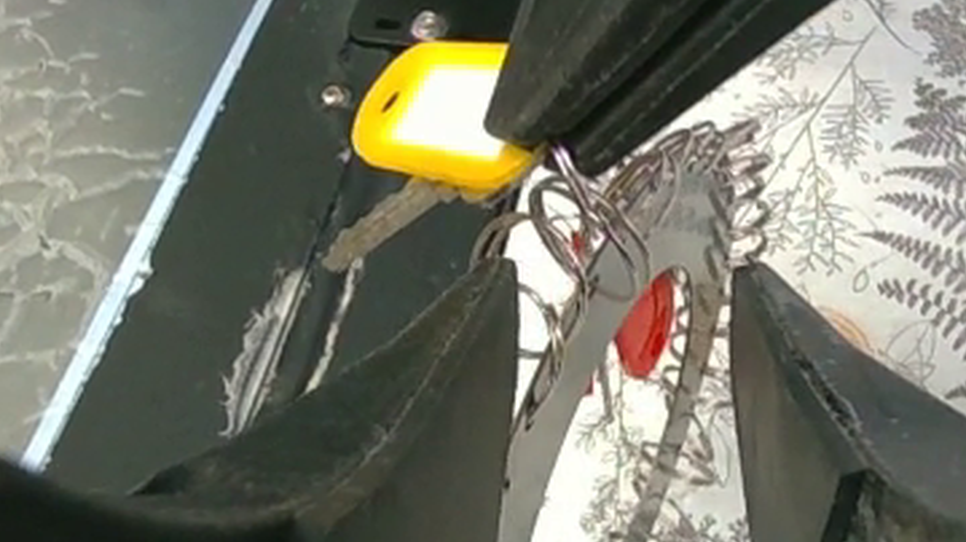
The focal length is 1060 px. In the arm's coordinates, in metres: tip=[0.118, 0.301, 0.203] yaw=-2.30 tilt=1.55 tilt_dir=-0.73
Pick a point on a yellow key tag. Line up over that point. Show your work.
Yellow key tag: at (422, 111)
Spot straight below the gripper: (623, 332)
Gap right in the image ≈ -0.029 m
Gap up in the image ≈ 0.024 m
Image right, in the arm's axes = (cos(yaw), sin(yaw)) = (cos(-2.30), sin(-2.30)) = (-0.666, -0.746)
Image up, in the arm's axes = (-sin(yaw), cos(yaw)) = (0.746, -0.666)
Move = gap right × image right + gap up × image up = -0.029 × (-0.666, -0.746) + 0.024 × (0.746, -0.666) = (0.037, 0.006) m
Goal = tip + move = (0.118, 0.301) + (0.037, 0.006) = (0.155, 0.307) m
Distance to move = √(0.037² + 0.006²) = 0.037 m
Lined up already (within 0.02 m)? 0.037 ≥ 0.02, so no
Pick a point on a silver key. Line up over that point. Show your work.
Silver key: at (406, 205)
Spot straight below the gripper: (623, 332)
Gap right in the image ≈ -0.033 m
Gap up in the image ≈ 0.016 m
Image right, in the arm's axes = (cos(yaw), sin(yaw)) = (cos(-2.30), sin(-2.30)) = (-0.666, -0.746)
Image up, in the arm's axes = (-sin(yaw), cos(yaw)) = (0.746, -0.666)
Move = gap right × image right + gap up × image up = -0.033 × (-0.666, -0.746) + 0.016 × (0.746, -0.666) = (0.034, 0.014) m
Goal = tip + move = (0.118, 0.301) + (0.034, 0.014) = (0.152, 0.315) m
Distance to move = √(0.034² + 0.014²) = 0.037 m
Lined up already (within 0.02 m)? 0.037 ≥ 0.02, so no
